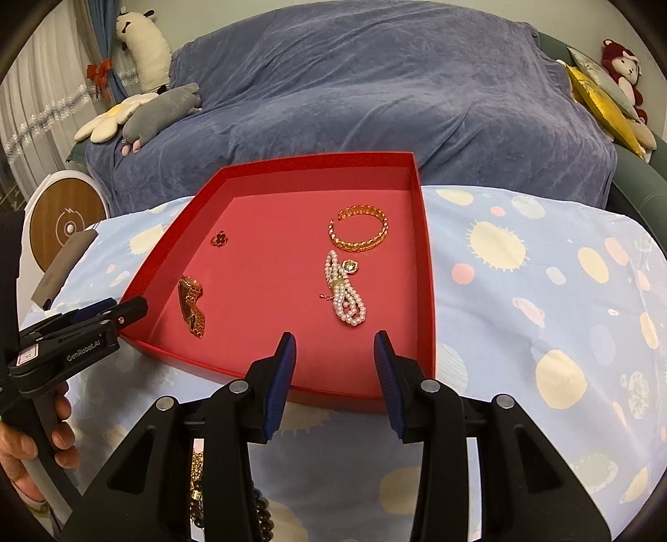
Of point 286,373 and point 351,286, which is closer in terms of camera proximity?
point 286,373

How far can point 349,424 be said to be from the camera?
137 mm

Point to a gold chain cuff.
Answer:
(360, 229)

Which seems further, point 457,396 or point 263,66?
point 263,66

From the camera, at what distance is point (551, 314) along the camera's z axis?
0.16 meters

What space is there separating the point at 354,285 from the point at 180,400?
167 mm

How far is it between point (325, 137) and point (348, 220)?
50.3 centimetres

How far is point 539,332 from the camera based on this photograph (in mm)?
143

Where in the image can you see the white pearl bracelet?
(345, 298)

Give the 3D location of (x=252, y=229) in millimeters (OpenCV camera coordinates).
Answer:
(-90, -46, 274)

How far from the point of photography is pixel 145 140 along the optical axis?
0.78 m

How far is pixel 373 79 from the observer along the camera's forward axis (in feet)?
2.50

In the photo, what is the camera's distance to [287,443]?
13.2cm

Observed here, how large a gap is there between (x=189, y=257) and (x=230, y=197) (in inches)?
4.31

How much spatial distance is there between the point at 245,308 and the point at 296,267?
0.06 metres

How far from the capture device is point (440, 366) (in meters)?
0.15

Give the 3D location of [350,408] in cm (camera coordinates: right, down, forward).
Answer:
(1.0, 8.0, 13.4)

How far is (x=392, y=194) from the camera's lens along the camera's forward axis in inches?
10.91

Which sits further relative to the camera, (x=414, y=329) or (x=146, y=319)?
(x=146, y=319)
